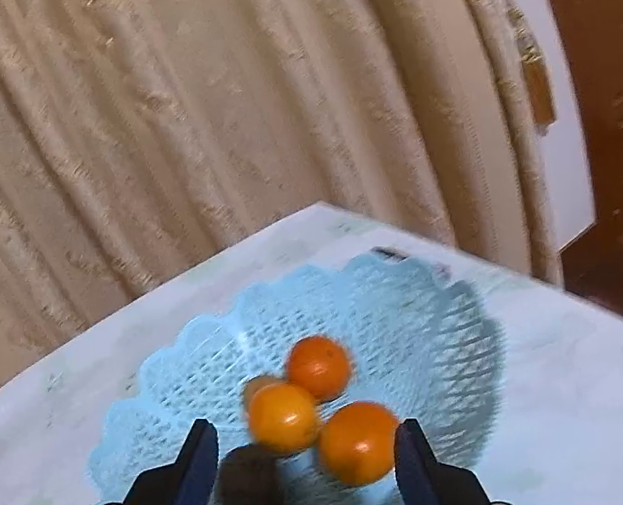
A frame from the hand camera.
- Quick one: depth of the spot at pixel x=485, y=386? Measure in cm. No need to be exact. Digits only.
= 16
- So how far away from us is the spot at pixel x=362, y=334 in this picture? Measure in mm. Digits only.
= 267
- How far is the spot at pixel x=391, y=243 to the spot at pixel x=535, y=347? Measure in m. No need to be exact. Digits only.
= 0.20
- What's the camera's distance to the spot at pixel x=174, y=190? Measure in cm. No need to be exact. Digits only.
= 70
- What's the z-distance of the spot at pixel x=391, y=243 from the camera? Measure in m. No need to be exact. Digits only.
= 0.40
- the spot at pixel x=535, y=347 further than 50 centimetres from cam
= No.
